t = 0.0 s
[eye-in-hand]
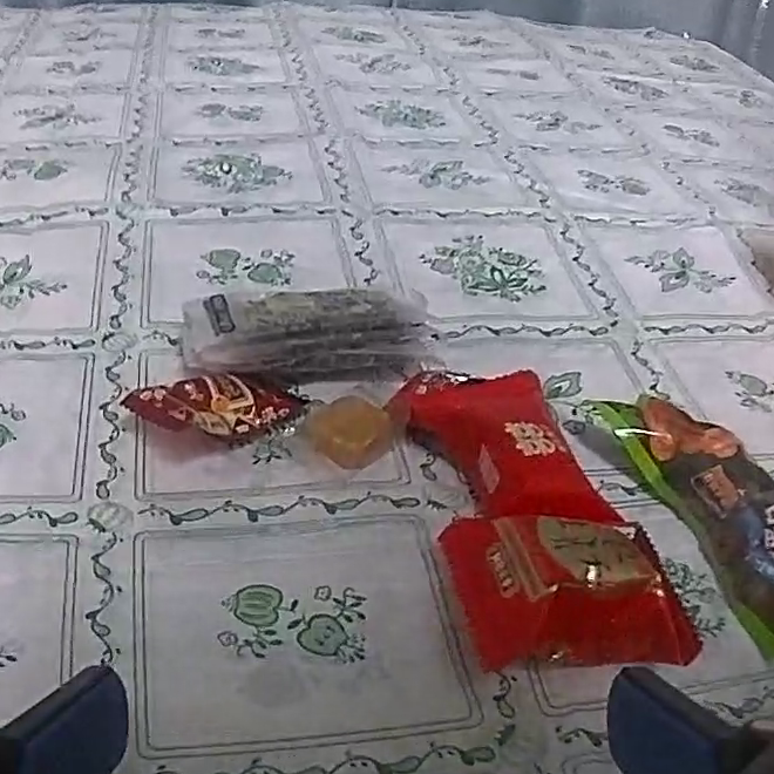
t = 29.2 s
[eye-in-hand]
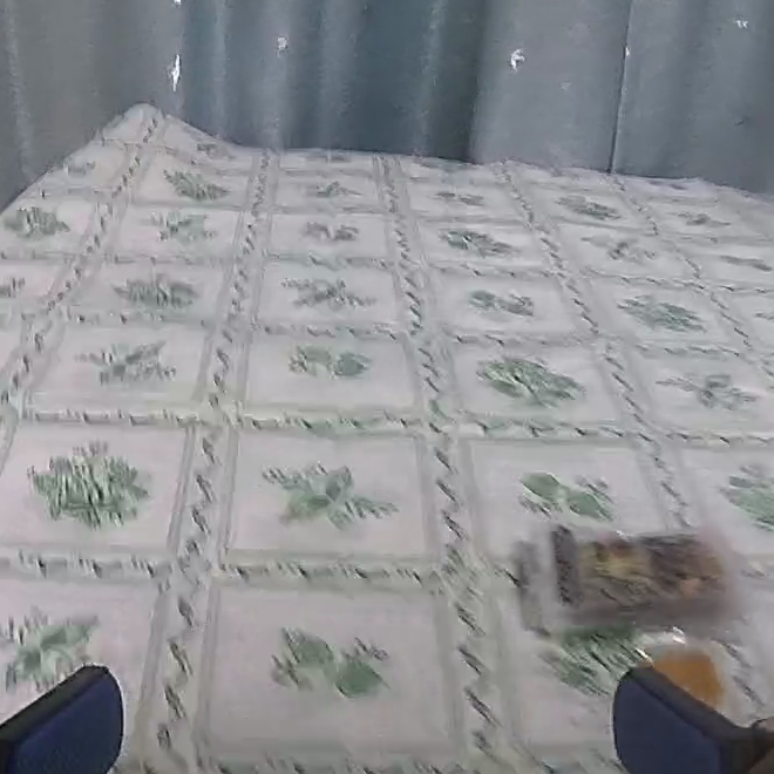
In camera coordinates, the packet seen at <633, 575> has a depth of 30.8 cm.
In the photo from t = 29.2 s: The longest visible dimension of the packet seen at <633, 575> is 8.2 cm.
